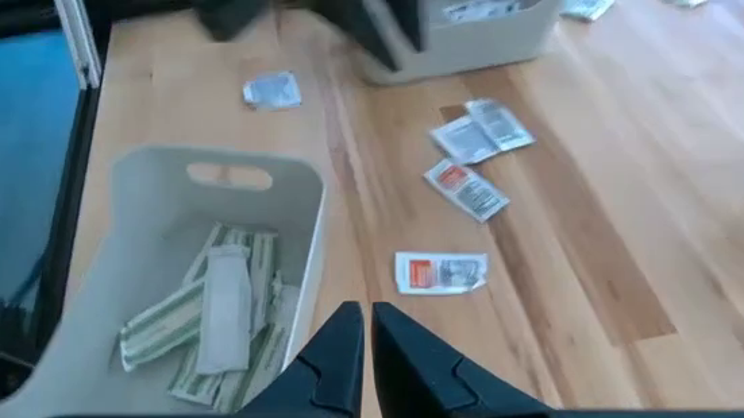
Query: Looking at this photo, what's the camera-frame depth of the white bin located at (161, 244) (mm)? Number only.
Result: 310
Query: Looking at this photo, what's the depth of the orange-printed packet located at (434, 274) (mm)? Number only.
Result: 306
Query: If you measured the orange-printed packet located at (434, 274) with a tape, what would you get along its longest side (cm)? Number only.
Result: 6.2
